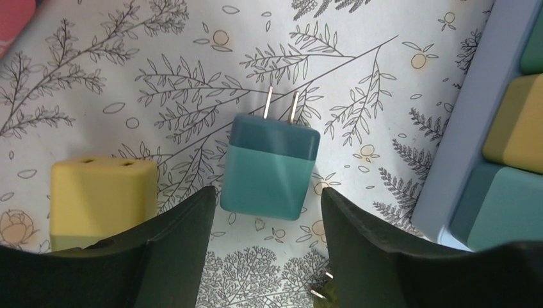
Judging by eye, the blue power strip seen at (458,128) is 14.8 centimeters from the camera.
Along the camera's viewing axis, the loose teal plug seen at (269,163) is 12.5 centimeters out.
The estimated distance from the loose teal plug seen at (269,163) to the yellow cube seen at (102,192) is 7.4 centimeters.
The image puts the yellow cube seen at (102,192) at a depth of 12.0 centimeters.
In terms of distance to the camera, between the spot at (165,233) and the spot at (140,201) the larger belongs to the spot at (140,201).
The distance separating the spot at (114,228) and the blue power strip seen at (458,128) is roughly 18.0 centimeters.
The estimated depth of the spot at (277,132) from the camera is 12.3 centimeters.
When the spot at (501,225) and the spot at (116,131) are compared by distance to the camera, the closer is the spot at (501,225).
